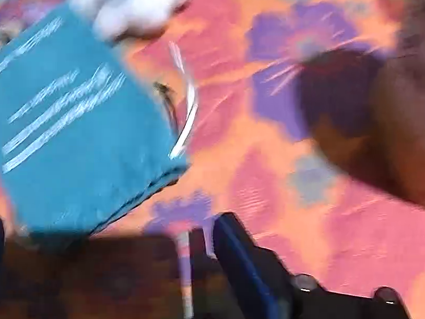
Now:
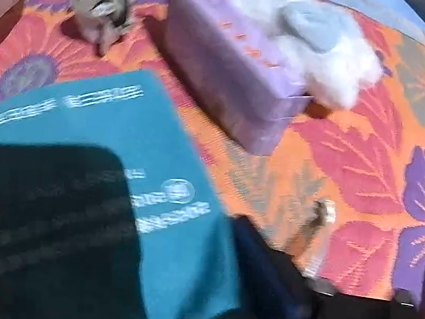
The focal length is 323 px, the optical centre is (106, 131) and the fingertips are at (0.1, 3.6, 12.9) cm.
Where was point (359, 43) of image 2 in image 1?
out of view
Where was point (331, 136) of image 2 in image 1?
[169, 43]
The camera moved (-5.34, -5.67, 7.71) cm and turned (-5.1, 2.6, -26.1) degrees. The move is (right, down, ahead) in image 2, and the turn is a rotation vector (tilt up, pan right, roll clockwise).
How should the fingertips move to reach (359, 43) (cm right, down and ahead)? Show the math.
Same point in image 1: out of view, so can't triangulate
Estimated depth ≈ 12.5 cm
Right of the camera ≈ 13.2 cm
Down from the camera ≈ -4.6 cm
From the fingertips = (right, down, depth) - fingertips = (13.2, -4.6, 12.5) - (0.1, 3.6, 12.9) = (13.1, -8.2, -0.4) cm
Would closing now pinch that exact spot? no
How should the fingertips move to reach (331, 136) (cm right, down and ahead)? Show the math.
Same point in image 1: (169, 43)
Lens distortion: too large to triangulate
Estimated depth ≈ 13.3 cm
Right of the camera ≈ 11.2 cm
Down from the camera ≈ 0.2 cm
From the fingertips = (right, down, depth) - fingertips = (11.2, 0.2, 13.3) - (0.1, 3.6, 12.9) = (11.1, -3.4, 0.4) cm
Would closing now pinch that exact spot? no
